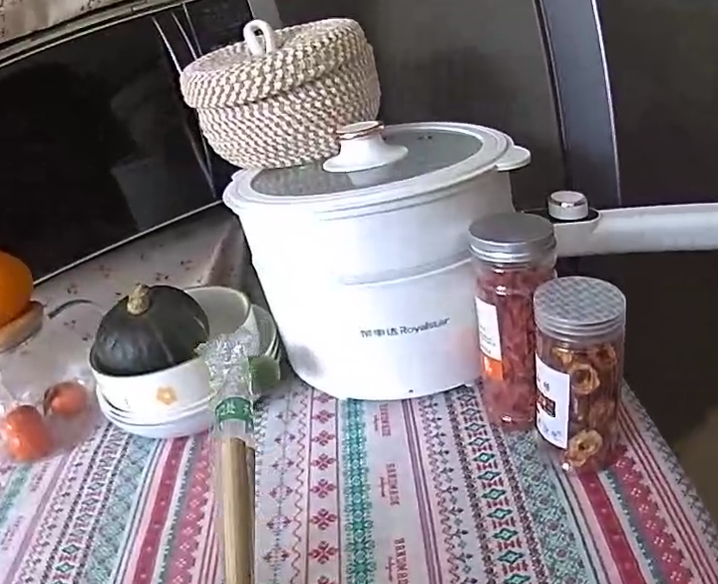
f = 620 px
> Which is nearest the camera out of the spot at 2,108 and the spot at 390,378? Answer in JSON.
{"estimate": "spot at 390,378"}
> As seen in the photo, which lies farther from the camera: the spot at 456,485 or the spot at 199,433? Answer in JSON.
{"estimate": "spot at 199,433"}
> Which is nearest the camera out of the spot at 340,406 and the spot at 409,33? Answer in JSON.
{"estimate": "spot at 340,406"}
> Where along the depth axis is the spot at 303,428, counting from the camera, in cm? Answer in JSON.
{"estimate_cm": 47.4}
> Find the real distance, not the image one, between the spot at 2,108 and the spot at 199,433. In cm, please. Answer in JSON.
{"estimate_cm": 38.7}
